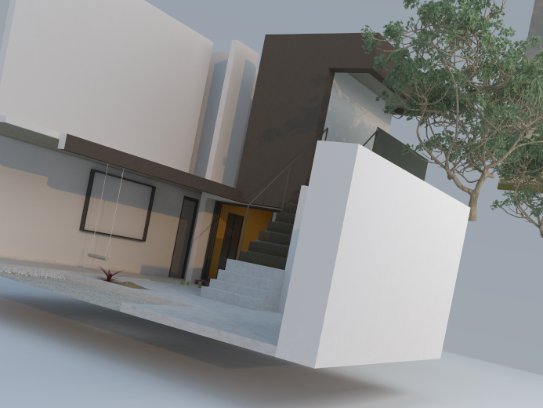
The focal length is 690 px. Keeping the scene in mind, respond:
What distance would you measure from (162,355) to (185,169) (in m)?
7.69

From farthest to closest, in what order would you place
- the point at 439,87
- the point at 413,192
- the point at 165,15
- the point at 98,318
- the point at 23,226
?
the point at 165,15, the point at 439,87, the point at 23,226, the point at 98,318, the point at 413,192

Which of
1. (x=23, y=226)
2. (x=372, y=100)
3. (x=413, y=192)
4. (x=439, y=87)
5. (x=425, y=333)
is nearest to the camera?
(x=413, y=192)

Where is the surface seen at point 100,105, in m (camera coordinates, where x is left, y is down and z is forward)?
(3.51, -2.02, 14.27)

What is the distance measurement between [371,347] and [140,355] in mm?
3229

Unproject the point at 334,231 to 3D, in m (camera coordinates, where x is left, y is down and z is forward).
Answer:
(-0.65, 0.29, 7.21)

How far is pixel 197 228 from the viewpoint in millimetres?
16286

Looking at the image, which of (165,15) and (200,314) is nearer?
(200,314)

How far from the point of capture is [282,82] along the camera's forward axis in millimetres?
15331

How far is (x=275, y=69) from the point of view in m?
15.5

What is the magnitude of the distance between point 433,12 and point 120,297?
627 centimetres

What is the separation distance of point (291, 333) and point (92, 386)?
2166mm

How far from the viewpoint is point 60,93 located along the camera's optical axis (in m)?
13.4

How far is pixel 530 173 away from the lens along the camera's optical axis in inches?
722

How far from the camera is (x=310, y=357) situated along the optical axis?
7.11 metres

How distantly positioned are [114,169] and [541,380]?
1106 cm

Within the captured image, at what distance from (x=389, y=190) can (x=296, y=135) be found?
276 inches

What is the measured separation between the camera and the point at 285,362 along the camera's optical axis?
1139 cm

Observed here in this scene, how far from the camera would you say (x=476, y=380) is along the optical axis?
14.1 m

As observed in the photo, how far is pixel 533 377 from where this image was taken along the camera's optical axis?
16.8m

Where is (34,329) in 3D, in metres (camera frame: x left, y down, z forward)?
(3.41, 1.80, 9.74)

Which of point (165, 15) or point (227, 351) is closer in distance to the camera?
point (227, 351)

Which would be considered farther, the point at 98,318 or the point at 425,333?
the point at 98,318
